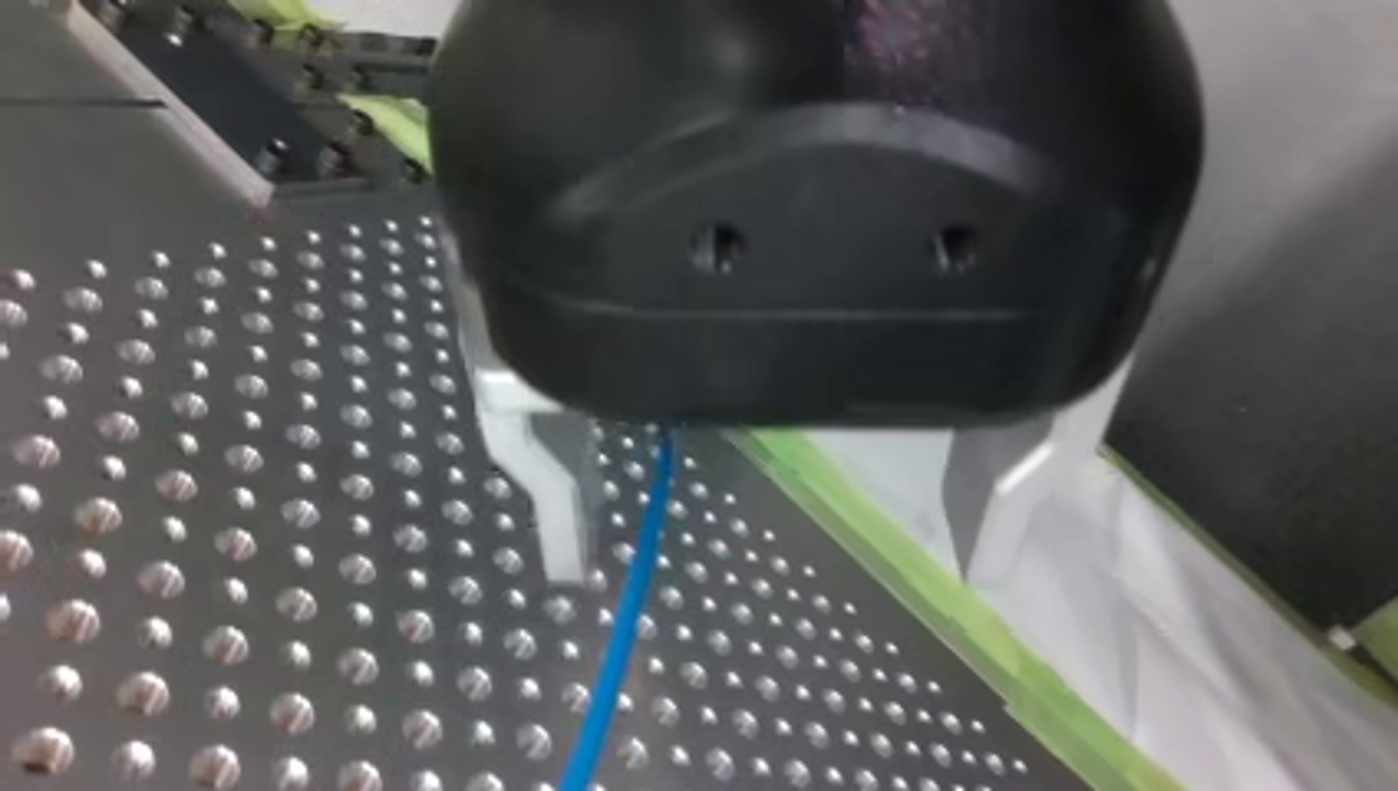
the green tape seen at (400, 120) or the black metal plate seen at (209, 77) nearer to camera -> The black metal plate is the nearer one.
